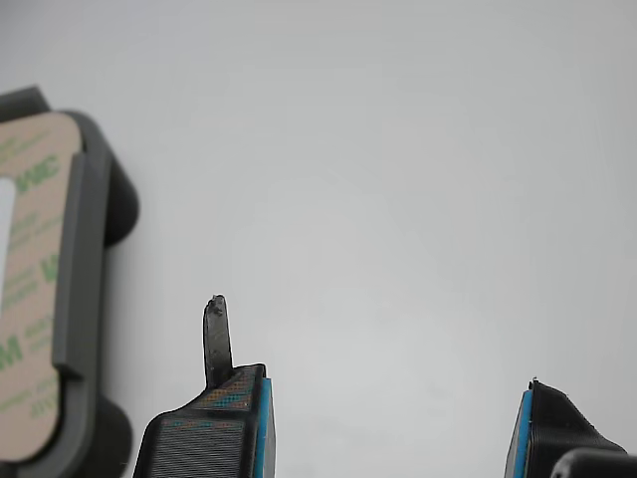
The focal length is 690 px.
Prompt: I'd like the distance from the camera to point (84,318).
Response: 25.1 centimeters

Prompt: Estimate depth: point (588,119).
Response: 33.2 centimeters

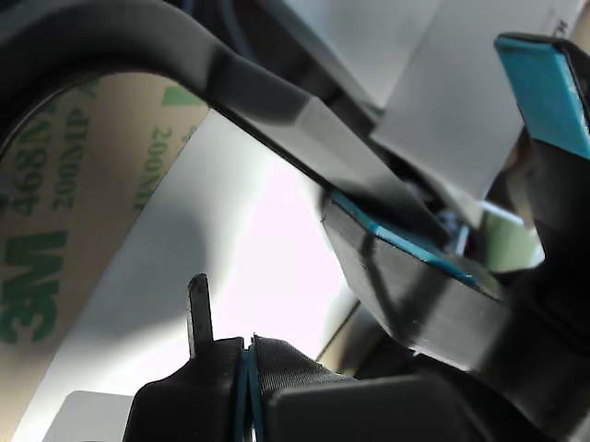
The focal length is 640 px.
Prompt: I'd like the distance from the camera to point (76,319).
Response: 10.9 centimeters

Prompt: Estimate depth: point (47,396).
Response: 11.4 centimeters

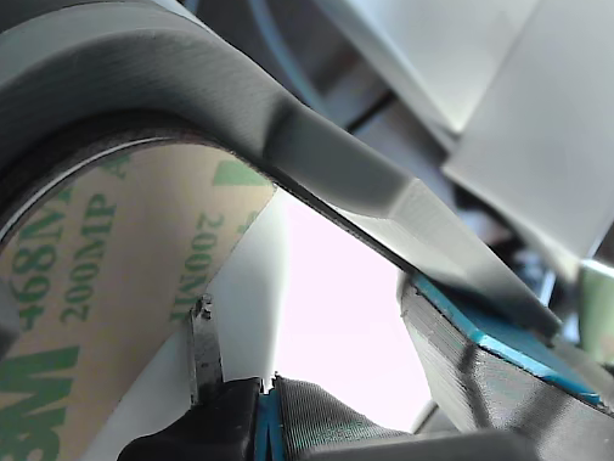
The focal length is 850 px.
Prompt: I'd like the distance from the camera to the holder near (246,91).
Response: 10.4 centimeters

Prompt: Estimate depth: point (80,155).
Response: 8.4 centimeters

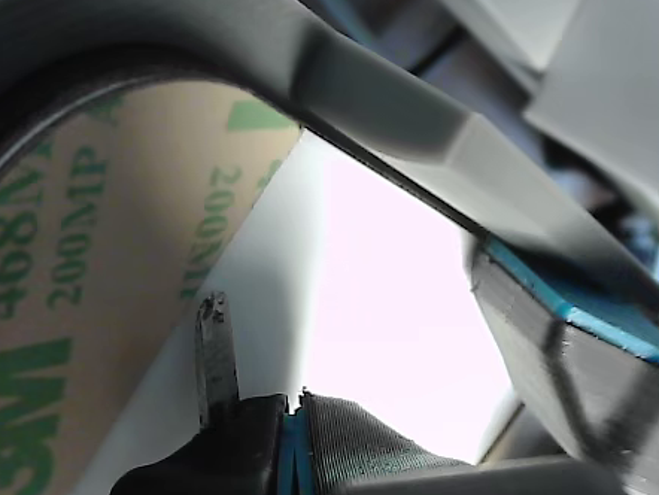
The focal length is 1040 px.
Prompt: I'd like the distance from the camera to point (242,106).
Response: 9.7 centimeters

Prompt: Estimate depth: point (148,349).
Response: 10.7 centimeters

